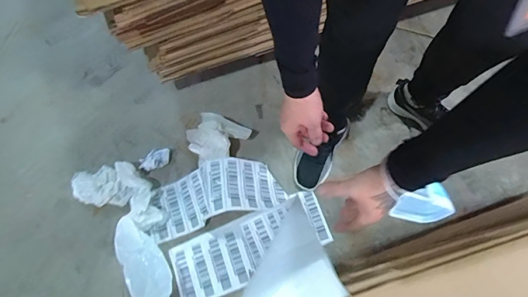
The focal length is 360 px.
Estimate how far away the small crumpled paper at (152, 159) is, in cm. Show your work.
Endpoints: (138, 166), (170, 156)
Physical size ≈ 9.9 cm
Size in the image = √((170 − 138)² + (166 − 156)²) = 34 px
Distance from the camera = focal length × physical size ÷ size in the image = 360 × 9.9 ÷ 34 = 104.8 cm
